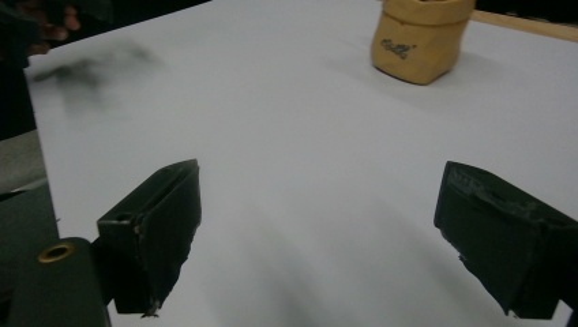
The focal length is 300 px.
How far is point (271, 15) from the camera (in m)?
0.477
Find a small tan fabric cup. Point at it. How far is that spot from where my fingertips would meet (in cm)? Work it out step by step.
Where the fingertips would meet: pixel (311, 185), depth ≈ 11.2 cm
Small tan fabric cup: pixel (421, 25), depth ≈ 25.2 cm
Ahead = object depth − fingertip depth = 25.2 − 11.2 = 14.0 cm
Right of the fingertips ≈ 10.6 cm
Down from the fingertips ≈ -12.8 cm
Distance = √(ahead² + right² + down²) = √(14.0² + 10.6² + (-12.8)²) = 21.7 cm
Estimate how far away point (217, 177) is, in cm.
23.2
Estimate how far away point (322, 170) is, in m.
0.224
